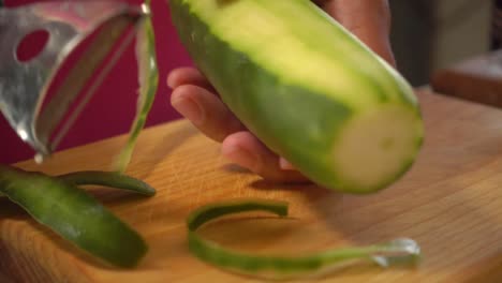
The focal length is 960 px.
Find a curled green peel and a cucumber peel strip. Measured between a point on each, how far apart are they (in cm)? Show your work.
Curled green peel: at (144, 87), depth ≈ 38.6 cm
Cucumber peel strip: at (108, 181), depth ≈ 40.3 cm
Gap in the image plane ≈ 4.2 cm
Depth gap = 40.3 − 38.6 = 1.7 cm
Total distance = √(gap in the image plane² + depth gap²) = √(4.2² + 1.7²) = 4.5 cm
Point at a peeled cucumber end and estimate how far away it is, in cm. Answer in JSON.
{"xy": [377, 148], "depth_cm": 32.2}
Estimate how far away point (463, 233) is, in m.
0.368
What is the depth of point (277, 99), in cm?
33.5
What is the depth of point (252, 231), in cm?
37.4
